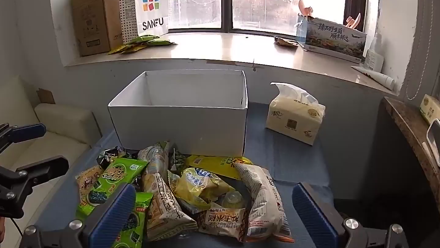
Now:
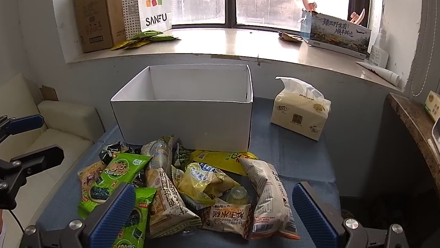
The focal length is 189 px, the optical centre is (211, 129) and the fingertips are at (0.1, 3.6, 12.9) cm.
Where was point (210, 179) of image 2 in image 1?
[206, 184]
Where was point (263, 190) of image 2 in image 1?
[257, 194]
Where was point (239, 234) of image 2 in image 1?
[234, 237]
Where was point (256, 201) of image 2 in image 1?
[250, 205]
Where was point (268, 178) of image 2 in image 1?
[262, 183]
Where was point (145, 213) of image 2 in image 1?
[143, 217]
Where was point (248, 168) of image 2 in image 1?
[242, 173]
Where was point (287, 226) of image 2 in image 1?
[281, 230]
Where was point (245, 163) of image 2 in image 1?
[240, 167]
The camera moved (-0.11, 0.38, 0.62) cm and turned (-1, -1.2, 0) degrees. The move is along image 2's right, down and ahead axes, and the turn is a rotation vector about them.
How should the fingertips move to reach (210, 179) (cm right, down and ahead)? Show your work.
Same point in image 1: (206, 184)
Lens distortion: small
With the camera's turn undone = (206, 184) rotated by (1, 1.2, 0) degrees = (210, 180)
Parallax in y = 180 - 179 = 1 px, too small to triangulate
Depth: about 28.2 cm
Right of the camera = (x - centre x) * depth / focal length = (210 - 211) * 28.2 / 189 = -0.1 cm
Down from the camera = (y - centre y) * depth / focal length = (179 - 129) * 28.2 / 189 = 7.5 cm
Offset = (right, down, depth) - fingertips = (-0.1, 7.5, 28.2) - (0.1, 3.6, 12.9) = (-0.2, 3.9, 15.3) cm
Would closing now pinch that exact spot? no
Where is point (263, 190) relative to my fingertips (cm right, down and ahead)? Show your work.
Same point in image 1: (257, 194)
Lens distortion: small
With the camera's turn undone = (257, 194) rotated by (1, 1.2, 0) degrees = (261, 191)
Parallax in x = 261 - 263 = -2 px, too small to triangulate
Depth: about 25.7 cm
Right of the camera: about 7.5 cm
Down from the camera: about 8.7 cm
Offset = (right, down, depth) - fingertips = (7.5, 8.7, 25.7) - (0.1, 3.6, 12.9) = (7.4, 5.1, 12.8) cm
Would closing now pinch that exact spot? no
